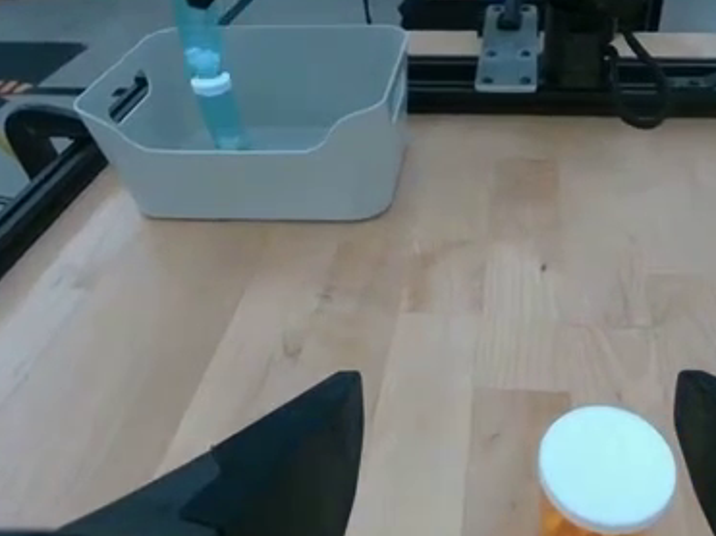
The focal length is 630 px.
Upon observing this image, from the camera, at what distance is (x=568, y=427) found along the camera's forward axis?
0.672 feet

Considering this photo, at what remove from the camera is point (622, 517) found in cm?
17.7

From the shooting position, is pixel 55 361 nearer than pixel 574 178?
Yes

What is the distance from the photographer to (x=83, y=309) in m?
0.392

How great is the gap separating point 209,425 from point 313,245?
0.453 ft

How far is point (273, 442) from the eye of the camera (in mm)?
80

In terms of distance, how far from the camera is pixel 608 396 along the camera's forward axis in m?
0.286

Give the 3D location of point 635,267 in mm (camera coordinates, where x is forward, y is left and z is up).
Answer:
(350, -164, 1)

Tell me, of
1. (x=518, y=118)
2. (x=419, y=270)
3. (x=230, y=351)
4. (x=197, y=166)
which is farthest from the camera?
(x=518, y=118)

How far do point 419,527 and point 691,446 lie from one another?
0.599 ft

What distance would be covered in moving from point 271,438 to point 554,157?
41.3 cm

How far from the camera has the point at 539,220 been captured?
396 millimetres

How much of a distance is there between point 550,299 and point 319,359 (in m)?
0.132

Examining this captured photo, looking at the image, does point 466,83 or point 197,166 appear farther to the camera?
point 466,83

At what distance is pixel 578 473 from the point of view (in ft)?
0.627

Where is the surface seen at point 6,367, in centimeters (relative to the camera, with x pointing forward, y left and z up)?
(36.5, 18.4, -5.4)

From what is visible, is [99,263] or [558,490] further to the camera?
[99,263]

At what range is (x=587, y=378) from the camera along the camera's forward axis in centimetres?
29.6

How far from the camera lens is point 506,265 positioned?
369 mm

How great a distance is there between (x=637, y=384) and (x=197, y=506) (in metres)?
0.273

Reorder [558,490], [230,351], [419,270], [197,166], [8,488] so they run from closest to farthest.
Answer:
[558,490], [8,488], [230,351], [419,270], [197,166]

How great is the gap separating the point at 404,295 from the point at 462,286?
1.35 inches

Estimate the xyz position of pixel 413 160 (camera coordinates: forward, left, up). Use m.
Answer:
(0.471, -0.043, 0.080)
